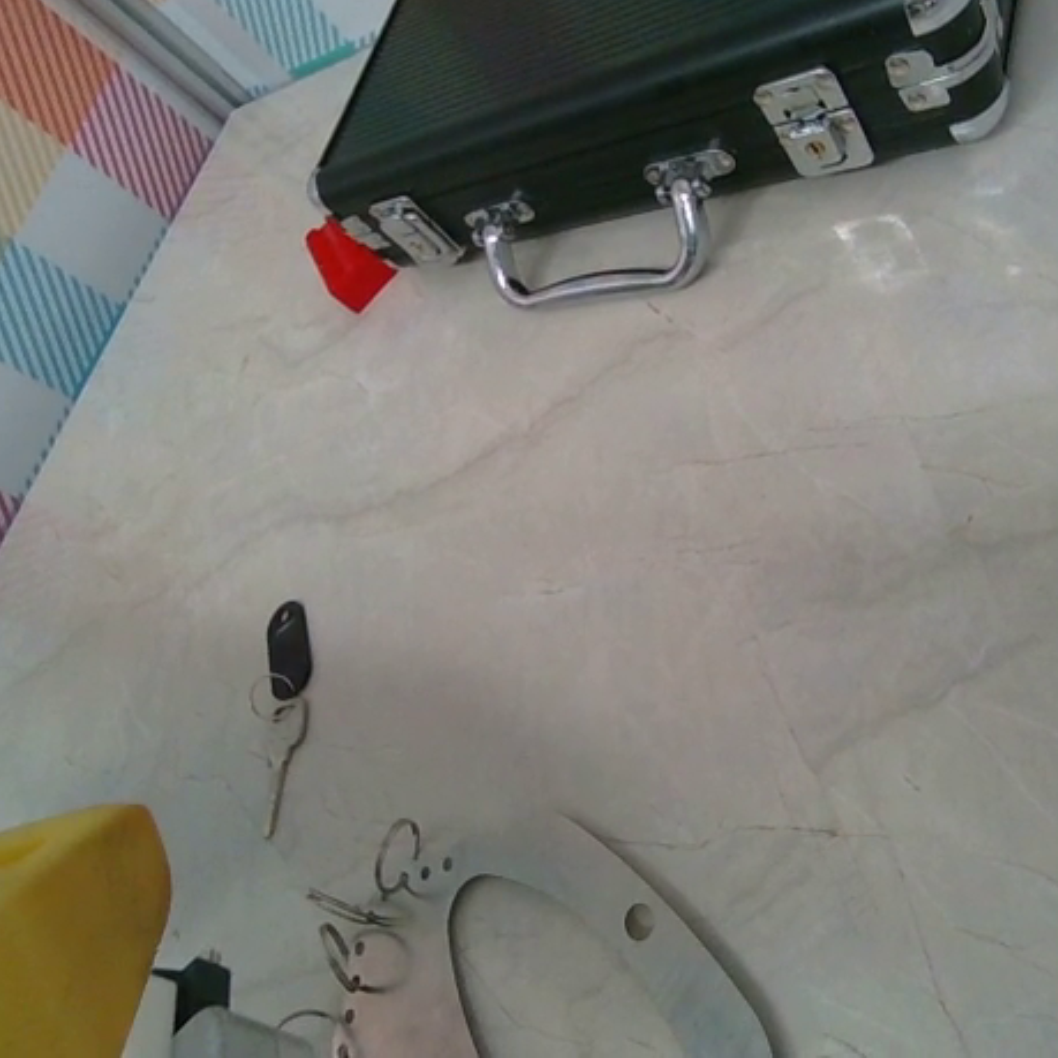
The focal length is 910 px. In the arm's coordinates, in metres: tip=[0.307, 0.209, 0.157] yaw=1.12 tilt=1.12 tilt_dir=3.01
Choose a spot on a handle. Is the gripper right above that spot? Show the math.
Handle: at (588, 254)
Where the gripper would land: (976, 970)
Offset right in the picture ≈ -0.095 m
Offset up in the picture ≈ 0.273 m
Picture right, in the arm's axes = (cos(yaw), sin(yaw)) = (cos(1.12), sin(1.12)) = (0.436, 0.900)
Picture up, in the arm's axes = (-sin(yaw), cos(yaw)) = (-0.900, 0.436)
Move = offset right * picture right + offset up * picture up = -0.095 * (0.436, 0.900) + 0.273 * (-0.900, 0.436) = (-0.287, 0.034) m
Goal = tip + move = (0.307, 0.209) + (-0.287, 0.034) = (0.020, 0.243) m
Distance to move = sqrt((-0.287)^2 + 0.034^2) = 0.289 m
Lined up (within 0.02 m)? 0.289 >= 0.02, so no
